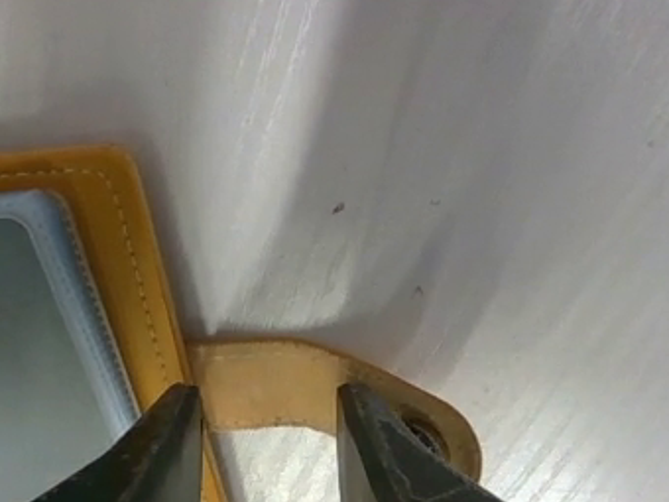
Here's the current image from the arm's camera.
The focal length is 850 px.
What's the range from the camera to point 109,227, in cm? Roughly 14.2 cm from the viewpoint.
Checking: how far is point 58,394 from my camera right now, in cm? 16.0 cm.
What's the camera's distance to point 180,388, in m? Depth: 0.137 m.
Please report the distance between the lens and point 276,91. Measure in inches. Somewhere near 5.1 in.
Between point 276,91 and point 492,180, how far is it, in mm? Just about 36 mm.
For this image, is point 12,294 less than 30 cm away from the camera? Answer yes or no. Yes
